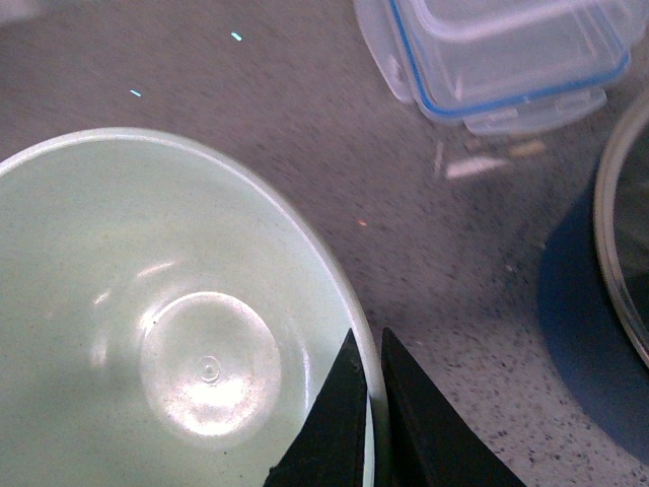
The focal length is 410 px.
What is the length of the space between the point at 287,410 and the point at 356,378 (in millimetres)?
70

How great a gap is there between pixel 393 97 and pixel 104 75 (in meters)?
0.249

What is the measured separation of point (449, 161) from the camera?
0.250 m

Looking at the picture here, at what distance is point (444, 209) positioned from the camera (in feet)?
0.787

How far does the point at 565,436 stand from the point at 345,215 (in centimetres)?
16.1

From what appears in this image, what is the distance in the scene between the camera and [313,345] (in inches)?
5.23

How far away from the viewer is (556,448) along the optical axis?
0.612 ft

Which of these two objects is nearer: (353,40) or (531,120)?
(531,120)

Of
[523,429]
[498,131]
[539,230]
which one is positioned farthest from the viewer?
[498,131]

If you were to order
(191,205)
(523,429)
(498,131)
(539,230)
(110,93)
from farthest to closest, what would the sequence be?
(110,93) > (498,131) > (539,230) > (523,429) > (191,205)

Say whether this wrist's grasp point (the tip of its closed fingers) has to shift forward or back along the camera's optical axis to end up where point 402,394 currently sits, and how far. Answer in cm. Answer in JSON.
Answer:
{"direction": "back", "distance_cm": 2.5}

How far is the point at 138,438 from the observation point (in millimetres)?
147

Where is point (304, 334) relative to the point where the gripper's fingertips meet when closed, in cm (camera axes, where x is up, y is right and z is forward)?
(-0.6, -1.5, 3.5)

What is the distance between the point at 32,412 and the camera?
5.40 inches

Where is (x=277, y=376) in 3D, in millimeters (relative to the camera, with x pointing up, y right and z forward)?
(-46, -17, 143)

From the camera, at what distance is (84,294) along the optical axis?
0.146 meters

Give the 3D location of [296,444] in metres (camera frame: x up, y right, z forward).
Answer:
(-0.031, -0.005, 0.064)

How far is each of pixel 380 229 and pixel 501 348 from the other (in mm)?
92

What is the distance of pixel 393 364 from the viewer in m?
0.083

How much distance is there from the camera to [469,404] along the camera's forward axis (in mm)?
201

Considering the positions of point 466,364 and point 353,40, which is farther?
point 353,40

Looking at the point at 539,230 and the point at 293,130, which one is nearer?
the point at 539,230

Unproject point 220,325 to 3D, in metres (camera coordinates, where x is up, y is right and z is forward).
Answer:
(-0.028, -0.039, 0.150)

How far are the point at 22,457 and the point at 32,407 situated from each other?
0.050 ft

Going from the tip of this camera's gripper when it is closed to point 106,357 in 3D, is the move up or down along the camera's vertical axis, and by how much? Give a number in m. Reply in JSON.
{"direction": "down", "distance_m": 0.019}

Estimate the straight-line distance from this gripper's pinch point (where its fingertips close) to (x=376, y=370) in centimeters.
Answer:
1.8

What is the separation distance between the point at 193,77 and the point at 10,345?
252 mm
